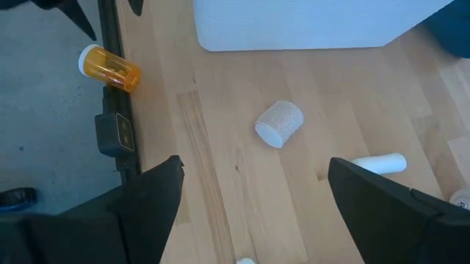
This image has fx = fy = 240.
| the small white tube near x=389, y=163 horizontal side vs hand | right |
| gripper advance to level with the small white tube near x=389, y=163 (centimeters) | 20.4 |
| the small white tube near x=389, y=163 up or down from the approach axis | down |
